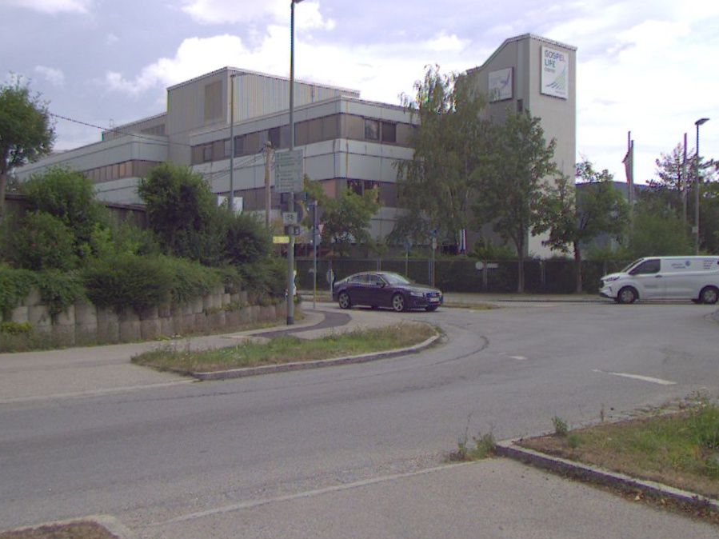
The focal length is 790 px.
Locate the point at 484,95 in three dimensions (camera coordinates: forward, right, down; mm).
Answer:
(58818, 9073, -12307)

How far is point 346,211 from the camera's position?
148 ft

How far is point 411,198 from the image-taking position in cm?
5299

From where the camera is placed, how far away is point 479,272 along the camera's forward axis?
140ft

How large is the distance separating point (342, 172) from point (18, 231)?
1557 inches

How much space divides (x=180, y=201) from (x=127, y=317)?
16.3 feet

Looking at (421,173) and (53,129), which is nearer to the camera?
(53,129)

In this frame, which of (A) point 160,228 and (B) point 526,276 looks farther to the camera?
(B) point 526,276

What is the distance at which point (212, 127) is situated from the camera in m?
66.7

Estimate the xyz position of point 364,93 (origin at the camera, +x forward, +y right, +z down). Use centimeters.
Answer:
(5589, 25, -1205)

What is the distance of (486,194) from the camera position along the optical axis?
130ft

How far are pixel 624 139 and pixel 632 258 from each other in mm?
6369

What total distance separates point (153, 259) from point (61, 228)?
2.10 m

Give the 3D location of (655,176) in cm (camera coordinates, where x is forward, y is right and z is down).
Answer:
(7252, 2616, -799)

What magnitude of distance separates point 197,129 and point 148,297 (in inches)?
2128

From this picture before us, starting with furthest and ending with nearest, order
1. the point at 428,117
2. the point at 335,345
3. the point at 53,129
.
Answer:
the point at 428,117 → the point at 53,129 → the point at 335,345

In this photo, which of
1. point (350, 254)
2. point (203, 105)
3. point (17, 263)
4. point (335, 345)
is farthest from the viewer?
point (203, 105)

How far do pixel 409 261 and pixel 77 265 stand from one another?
29.1m

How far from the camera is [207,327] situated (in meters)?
17.9

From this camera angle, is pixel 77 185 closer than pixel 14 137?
No

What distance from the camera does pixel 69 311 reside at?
1589cm

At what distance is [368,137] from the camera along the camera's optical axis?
56623mm

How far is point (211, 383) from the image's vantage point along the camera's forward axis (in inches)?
383
